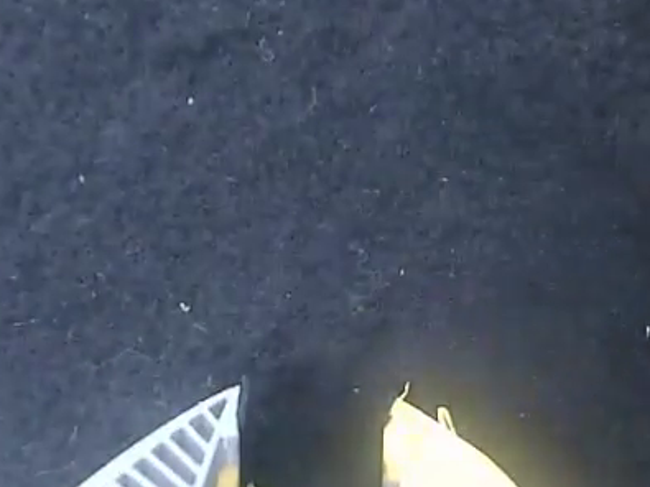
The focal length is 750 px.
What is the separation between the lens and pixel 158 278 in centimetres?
13.7

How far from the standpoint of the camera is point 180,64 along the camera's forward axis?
0.142 m

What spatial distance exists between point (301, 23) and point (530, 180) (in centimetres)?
5.3

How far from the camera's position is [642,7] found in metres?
0.152

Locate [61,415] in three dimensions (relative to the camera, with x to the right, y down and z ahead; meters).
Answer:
(-0.047, 0.031, 0.132)

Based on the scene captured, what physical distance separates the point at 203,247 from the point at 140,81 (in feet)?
0.108

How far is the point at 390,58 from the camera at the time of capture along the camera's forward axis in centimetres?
14.6

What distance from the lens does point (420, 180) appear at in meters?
0.143

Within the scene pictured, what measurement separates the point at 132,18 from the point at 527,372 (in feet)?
0.325

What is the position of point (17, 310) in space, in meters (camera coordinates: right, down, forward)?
(-0.055, 0.012, 0.134)

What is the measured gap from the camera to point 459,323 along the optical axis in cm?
14.1

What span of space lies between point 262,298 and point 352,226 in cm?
2.2

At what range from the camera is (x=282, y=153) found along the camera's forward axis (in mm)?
142

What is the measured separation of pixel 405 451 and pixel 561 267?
0.180 ft

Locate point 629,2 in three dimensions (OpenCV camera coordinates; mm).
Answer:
(60, -47, 151)

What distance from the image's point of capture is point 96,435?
13.2 cm

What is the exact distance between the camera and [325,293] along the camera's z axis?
0.139 meters

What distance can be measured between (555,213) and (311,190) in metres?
0.047
